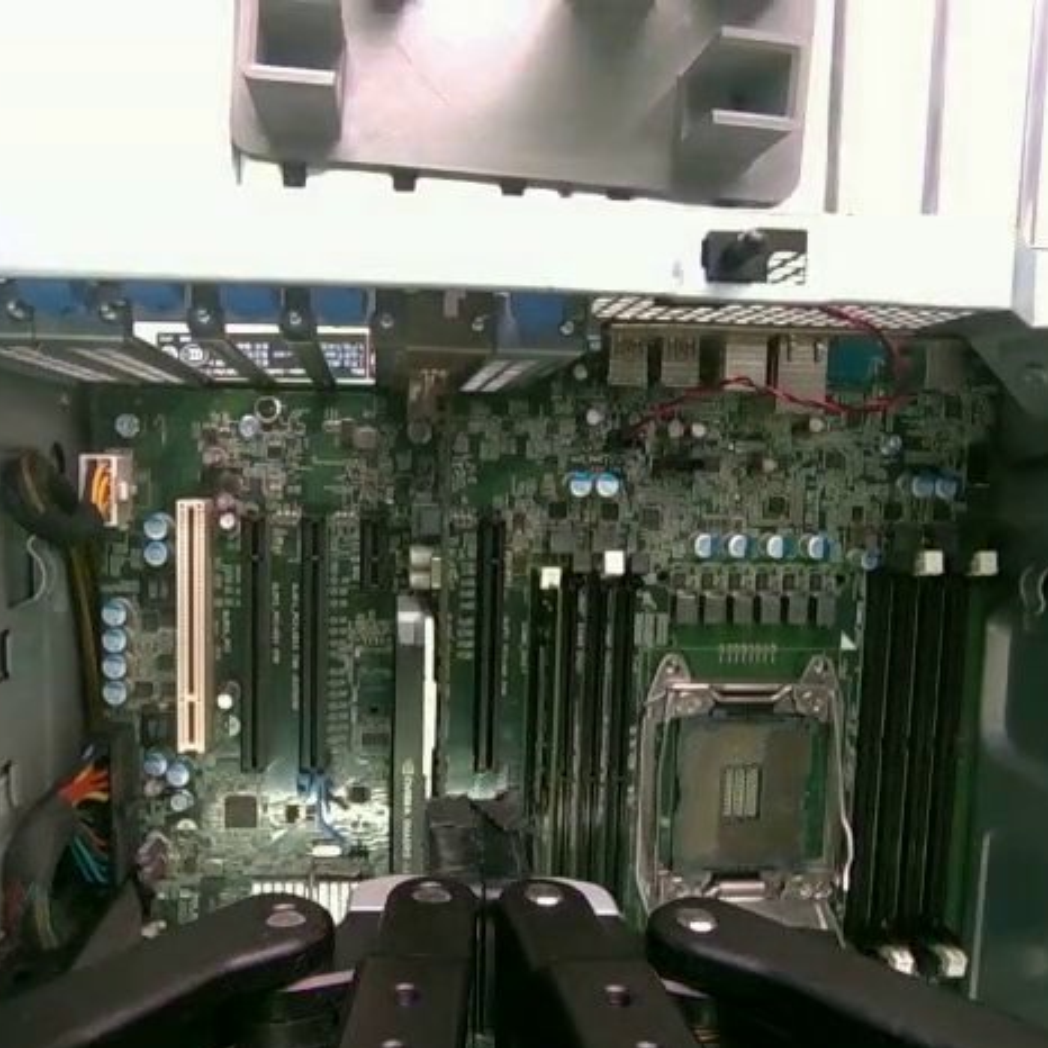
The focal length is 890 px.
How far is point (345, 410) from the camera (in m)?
0.308
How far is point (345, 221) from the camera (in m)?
0.156
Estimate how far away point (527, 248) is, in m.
0.159
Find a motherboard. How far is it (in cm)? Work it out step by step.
Position in the image: (563, 601)
Edge pixels: (101, 630), (864, 617)
Apparent size = √((864 - 101)² + (630 - 617)²) = 763 px
Physical size ≈ 27.3 cm
Depth = focal length · physical size / apparent size = 890 · 27.3 / 763 = 31.8 cm
